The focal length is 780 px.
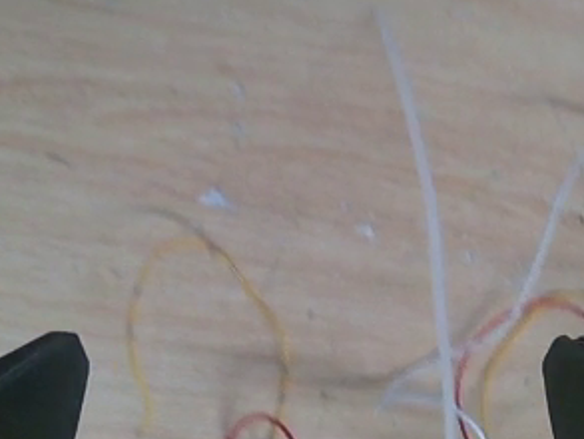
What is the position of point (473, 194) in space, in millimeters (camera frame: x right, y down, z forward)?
(81, -11, 350)

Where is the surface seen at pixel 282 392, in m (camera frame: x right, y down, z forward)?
(-0.004, 0.071, 0.318)

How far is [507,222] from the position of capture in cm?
35.7

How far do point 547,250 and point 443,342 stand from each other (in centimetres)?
6.9

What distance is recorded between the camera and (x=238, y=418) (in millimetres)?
311

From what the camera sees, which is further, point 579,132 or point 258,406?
point 579,132

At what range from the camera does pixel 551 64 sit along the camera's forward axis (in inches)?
14.36

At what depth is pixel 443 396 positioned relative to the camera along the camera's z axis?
0.345 meters

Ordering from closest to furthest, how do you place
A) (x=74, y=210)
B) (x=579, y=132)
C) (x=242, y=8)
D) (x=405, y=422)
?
(x=74, y=210)
(x=242, y=8)
(x=405, y=422)
(x=579, y=132)

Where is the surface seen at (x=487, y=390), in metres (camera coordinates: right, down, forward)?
(0.090, 0.079, 0.354)

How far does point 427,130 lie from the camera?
34.1 cm

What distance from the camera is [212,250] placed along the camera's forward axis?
0.307 meters

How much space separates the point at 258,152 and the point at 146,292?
70 mm

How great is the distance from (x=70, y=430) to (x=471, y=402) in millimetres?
247

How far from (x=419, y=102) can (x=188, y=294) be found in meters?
0.129

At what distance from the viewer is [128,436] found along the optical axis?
0.969ft

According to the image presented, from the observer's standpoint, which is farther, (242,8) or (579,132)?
(579,132)

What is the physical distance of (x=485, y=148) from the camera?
35.2 centimetres

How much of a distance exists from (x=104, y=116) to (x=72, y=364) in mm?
165

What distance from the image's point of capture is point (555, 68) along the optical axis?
0.365 meters

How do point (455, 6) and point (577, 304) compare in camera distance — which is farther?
point (577, 304)

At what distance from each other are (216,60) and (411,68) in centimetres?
8.6

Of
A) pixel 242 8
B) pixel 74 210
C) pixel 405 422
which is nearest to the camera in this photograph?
pixel 74 210
